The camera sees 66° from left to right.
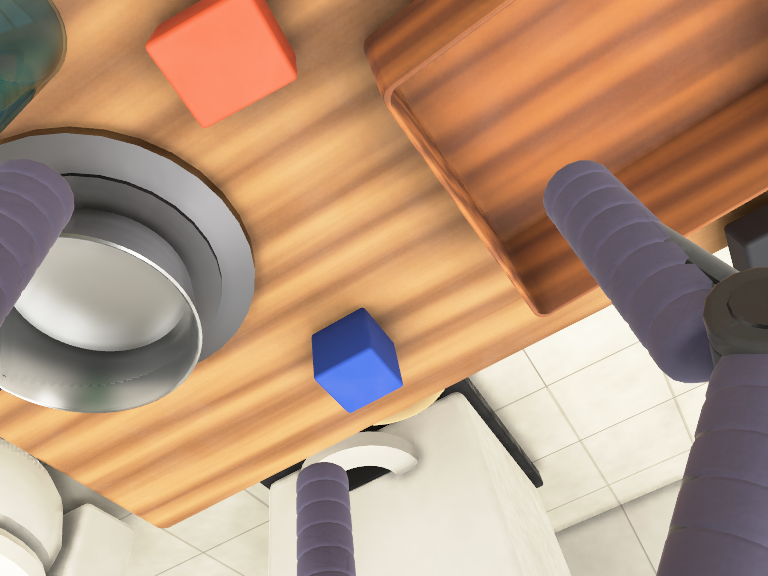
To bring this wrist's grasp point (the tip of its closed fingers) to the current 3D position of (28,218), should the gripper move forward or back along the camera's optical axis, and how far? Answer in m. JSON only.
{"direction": "back", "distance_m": 0.039}

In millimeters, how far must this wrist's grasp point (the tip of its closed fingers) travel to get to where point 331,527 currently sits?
55

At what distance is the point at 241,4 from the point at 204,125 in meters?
0.066

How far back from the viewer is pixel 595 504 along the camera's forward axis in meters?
2.057

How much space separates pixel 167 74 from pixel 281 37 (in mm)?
63

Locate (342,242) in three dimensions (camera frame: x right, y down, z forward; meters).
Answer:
(-0.030, -0.032, 0.425)

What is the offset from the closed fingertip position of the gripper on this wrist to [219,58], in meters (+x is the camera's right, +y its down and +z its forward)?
(-0.070, -0.121, 0.173)

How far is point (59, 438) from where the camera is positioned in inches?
19.79

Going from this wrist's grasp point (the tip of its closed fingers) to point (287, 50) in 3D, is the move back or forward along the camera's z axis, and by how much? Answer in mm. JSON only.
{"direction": "forward", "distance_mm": 189}

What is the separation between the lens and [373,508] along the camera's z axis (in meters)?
1.392

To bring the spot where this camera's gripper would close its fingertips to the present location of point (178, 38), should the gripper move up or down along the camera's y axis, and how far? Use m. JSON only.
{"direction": "up", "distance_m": 0.127}

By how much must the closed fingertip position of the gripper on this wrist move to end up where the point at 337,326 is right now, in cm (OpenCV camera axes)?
(-2.2, 2.5, 33.1)

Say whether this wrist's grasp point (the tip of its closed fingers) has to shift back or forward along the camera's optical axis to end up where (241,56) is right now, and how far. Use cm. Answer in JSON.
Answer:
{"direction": "forward", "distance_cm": 17.4}

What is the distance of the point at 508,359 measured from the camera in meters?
1.565

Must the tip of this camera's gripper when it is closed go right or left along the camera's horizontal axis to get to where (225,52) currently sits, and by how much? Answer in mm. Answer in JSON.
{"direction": "left", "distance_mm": 66}

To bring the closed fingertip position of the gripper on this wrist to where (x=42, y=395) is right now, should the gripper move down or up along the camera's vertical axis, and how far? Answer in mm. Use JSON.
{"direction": "down", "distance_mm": 65}

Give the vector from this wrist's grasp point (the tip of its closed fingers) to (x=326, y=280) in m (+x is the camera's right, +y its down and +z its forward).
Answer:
(-0.029, -0.010, 0.314)

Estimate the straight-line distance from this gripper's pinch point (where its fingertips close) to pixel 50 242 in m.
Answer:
0.053

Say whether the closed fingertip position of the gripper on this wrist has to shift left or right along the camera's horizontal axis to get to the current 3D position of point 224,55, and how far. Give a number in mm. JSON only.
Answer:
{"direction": "left", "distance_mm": 67}

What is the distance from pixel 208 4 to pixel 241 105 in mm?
50
